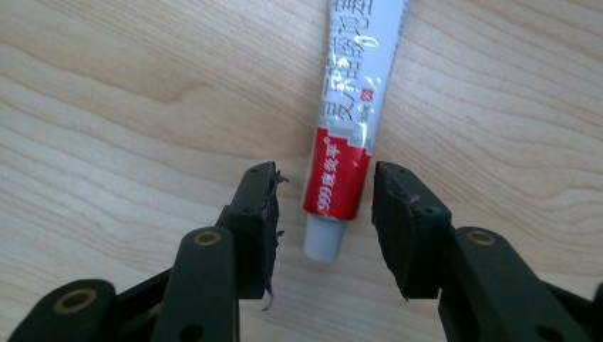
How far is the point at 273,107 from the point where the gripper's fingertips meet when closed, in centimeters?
3.8

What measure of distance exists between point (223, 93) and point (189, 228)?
0.058 metres

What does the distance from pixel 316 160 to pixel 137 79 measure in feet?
0.255

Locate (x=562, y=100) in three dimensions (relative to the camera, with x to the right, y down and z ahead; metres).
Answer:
(0.102, -0.028, 0.119)

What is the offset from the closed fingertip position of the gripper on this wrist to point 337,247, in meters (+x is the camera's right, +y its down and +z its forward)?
(0.003, 0.015, -0.016)

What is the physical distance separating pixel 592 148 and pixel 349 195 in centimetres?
11.0

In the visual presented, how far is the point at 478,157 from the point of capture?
12.4 centimetres

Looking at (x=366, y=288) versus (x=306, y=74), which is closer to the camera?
(x=306, y=74)

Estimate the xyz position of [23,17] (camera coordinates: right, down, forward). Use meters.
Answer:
(-0.099, -0.055, 0.110)

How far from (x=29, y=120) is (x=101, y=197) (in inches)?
1.54

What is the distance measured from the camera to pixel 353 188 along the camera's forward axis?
0.089 metres

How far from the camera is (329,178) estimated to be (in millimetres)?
88

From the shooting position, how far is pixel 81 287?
58mm

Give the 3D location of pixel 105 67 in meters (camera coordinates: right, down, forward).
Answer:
(-0.073, -0.039, 0.114)

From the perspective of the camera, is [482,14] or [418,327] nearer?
[482,14]

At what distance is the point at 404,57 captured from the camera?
0.376 feet

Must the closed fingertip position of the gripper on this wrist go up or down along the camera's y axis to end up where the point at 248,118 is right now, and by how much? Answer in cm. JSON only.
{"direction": "up", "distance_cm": 2.9}

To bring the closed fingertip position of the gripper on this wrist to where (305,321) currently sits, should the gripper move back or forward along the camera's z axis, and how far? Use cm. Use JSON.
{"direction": "forward", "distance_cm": 2.9}

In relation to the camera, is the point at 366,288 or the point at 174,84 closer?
the point at 174,84

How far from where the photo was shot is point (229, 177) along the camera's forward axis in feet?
0.410

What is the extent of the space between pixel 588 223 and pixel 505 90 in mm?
70

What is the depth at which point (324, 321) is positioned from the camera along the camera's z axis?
142 mm

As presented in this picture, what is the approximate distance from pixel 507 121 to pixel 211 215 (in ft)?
0.409

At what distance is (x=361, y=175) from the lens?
89 mm

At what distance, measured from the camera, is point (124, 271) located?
13.5cm
